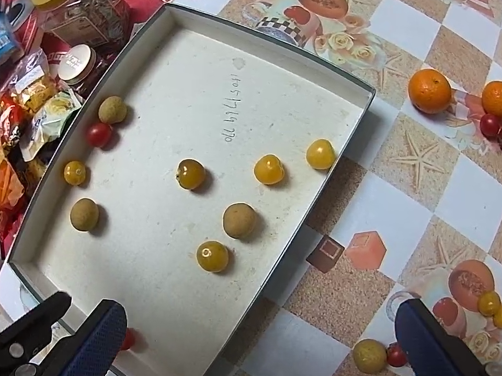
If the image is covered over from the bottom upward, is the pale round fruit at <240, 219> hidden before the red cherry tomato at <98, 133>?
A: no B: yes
B
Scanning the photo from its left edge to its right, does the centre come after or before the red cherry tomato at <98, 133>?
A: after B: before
A
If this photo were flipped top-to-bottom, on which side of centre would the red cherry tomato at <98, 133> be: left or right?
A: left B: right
A
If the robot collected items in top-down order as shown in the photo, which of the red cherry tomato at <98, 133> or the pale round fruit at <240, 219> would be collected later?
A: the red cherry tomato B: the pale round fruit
B
